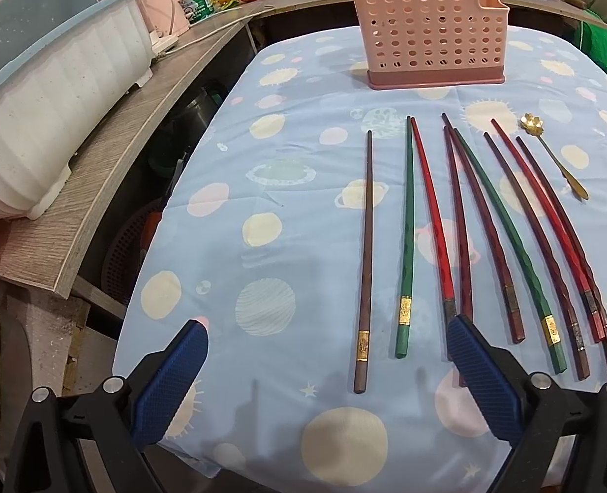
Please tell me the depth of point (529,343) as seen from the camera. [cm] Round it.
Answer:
About 15 cm
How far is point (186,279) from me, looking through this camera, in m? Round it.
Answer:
About 0.25 m
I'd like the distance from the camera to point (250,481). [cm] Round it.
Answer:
About 16 cm
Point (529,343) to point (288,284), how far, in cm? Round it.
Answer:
About 18 cm
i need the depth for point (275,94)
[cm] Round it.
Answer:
About 38 cm
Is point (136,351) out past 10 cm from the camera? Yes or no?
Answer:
Yes
